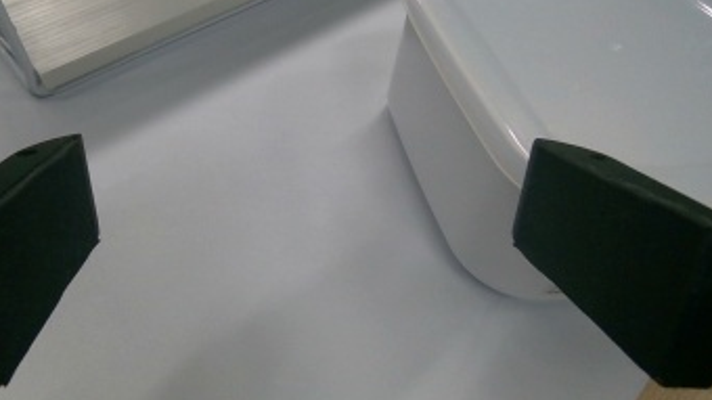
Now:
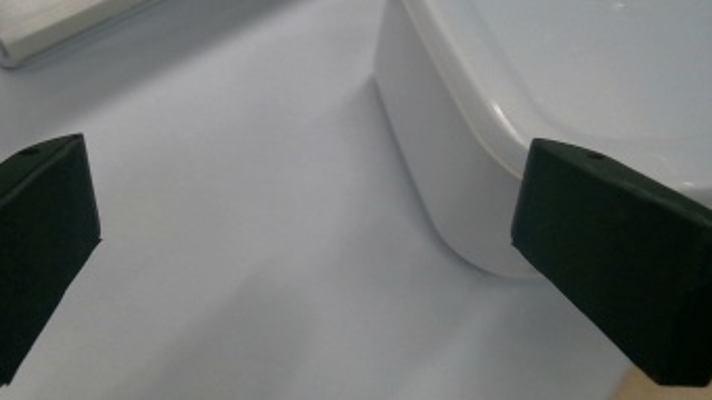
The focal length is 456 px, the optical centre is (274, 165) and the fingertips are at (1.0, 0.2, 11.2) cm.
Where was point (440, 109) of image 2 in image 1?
[456, 138]
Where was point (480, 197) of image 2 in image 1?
[496, 220]
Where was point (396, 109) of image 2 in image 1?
[411, 139]
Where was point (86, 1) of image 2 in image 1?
[117, 34]
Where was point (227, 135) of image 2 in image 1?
[246, 161]
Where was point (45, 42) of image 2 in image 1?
[76, 73]
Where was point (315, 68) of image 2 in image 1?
[332, 99]
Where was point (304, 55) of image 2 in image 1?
[322, 88]
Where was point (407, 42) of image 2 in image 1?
[421, 73]
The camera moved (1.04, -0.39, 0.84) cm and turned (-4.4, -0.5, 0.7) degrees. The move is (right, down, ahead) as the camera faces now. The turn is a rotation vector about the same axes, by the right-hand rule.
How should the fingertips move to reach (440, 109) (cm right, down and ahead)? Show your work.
In image 1: (456, 138)
Lens distortion: small
With the camera's turn undone = (456, 138) rotated by (4.4, 0.5, -0.7) degrees = (462, 100)
Disparity in x = 462 − 440 = 22 px
Pixels from centre = 462 − 274 = 188 px
Depth = (focal length × move right − pixels from centre × move ahead) ÷ disparity = (456 × 1.04 − 188 × 0.84) ÷ 22 = (474.24 − 157.92) ÷ 22 = 316.32 ÷ 22 = 14.4 cm
Right of the camera = (x − centre x) × depth ÷ focal length = (440 − 274) × 14.4 ÷ 456 = 5.2 cm
Down from the camera = (y − centre y) × depth ÷ focal length = (109 − 165) × 14.4 ÷ 456 = -1.8 cm
From the fingertips = (right, down, depth) − fingertips = (5.2, -1.8, 14.4) − (1.0, 0.2, 11.2) = (4.2, -2.0, 3.2) cm
Would closing now pinch that exact spot? no
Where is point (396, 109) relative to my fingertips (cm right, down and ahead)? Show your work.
In image 1: (411, 139)
Lens distortion: small
With the camera's turn undone = (411, 139) rotated by (4.4, 0.5, -0.7) degrees = (416, 102)
Disparity in x = 416 − 396 = 20 px
Pixels from centre = 416 − 274 = 142 px
Depth = (focal length × move right − pixels from centre × move ahead) ÷ disparity = (456 × 1.04 − 142 × 0.84) ÷ 20 = (474.24 − 119.28) ÷ 20 = 354.96 ÷ 20 = 17.7 cm
Right of the camera = (x − centre x) × depth ÷ focal length = (396 − 274) × 17.7 ÷ 456 = 4.7 cm
Down from the camera = (y − centre y) × depth ÷ focal length = (109 − 165) × 17.7 ÷ 456 = -2.2 cm
From the fingertips = (right, down, depth) − fingertips = (4.7, -2.2, 17.7) − (1.0, 0.2, 11.2) = (3.7, -2.4, 6.5) cm
Would closing now pinch that exact spot? no
